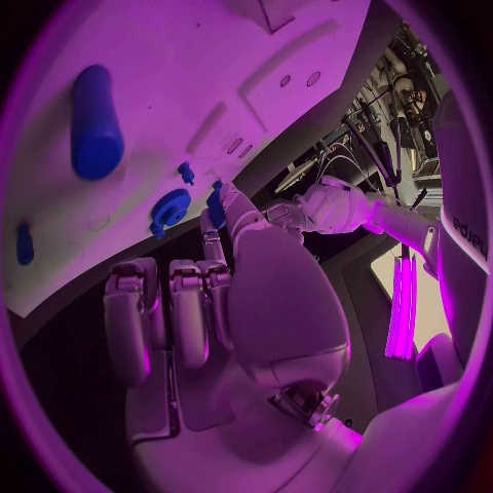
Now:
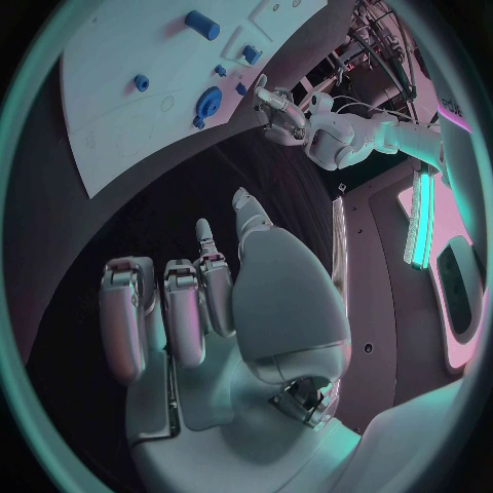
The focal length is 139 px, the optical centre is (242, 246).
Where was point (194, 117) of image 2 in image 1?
[149, 224]
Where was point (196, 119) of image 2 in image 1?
[152, 227]
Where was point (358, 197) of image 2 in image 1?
[332, 269]
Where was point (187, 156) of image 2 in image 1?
[148, 250]
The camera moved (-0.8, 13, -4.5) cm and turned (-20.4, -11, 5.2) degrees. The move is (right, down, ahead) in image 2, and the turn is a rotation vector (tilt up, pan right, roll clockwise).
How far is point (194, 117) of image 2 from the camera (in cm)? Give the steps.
Same point in image 1: (149, 224)
Lens distortion: too large to triangulate
Depth: about 23.0 cm
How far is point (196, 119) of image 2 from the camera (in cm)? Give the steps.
Same point in image 1: (152, 227)
Lens distortion: too large to triangulate
Depth: about 23.2 cm
